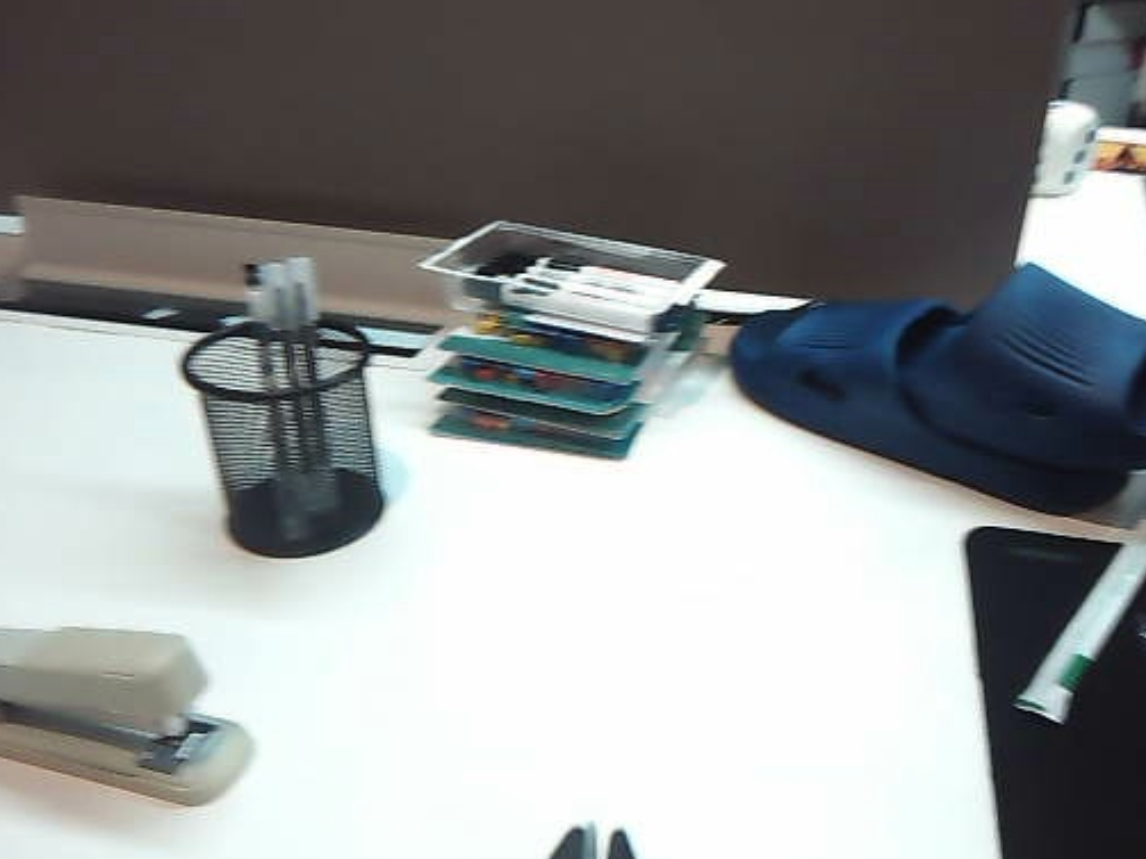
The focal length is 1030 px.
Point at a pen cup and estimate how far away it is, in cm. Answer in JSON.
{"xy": [283, 397], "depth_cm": 49.6}
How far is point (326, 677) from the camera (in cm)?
46.7
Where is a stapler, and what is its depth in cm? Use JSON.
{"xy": [76, 700], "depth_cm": 40.1}
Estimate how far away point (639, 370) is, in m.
0.647
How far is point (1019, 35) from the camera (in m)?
0.683
